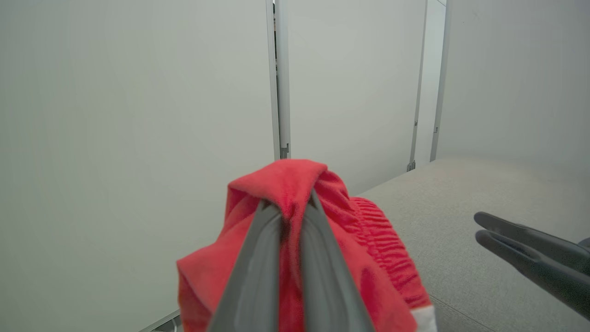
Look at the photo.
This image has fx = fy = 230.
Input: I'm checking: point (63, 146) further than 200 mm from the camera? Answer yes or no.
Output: Yes.
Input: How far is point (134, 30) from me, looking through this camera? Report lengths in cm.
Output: 47.3
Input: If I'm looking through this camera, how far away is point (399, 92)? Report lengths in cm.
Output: 123.1
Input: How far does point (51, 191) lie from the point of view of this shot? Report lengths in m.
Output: 0.434
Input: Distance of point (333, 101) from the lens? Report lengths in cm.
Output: 91.9
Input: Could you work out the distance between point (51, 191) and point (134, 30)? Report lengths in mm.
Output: 378
